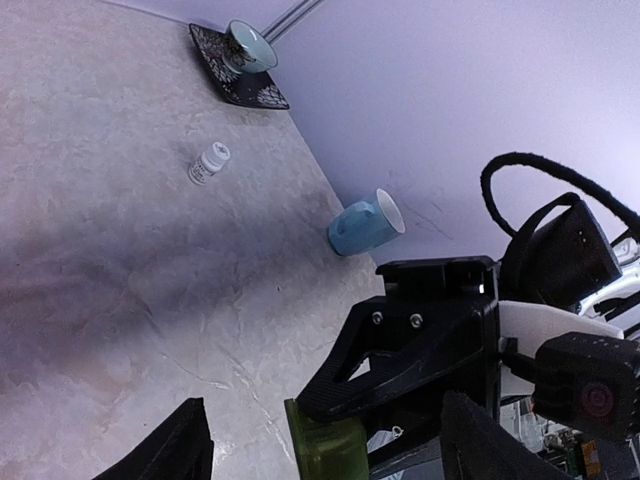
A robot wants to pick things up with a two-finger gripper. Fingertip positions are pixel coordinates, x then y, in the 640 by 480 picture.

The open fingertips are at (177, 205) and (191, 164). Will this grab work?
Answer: No

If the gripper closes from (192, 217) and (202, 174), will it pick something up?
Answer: No

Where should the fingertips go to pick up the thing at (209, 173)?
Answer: [[191, 152], [219, 181]]

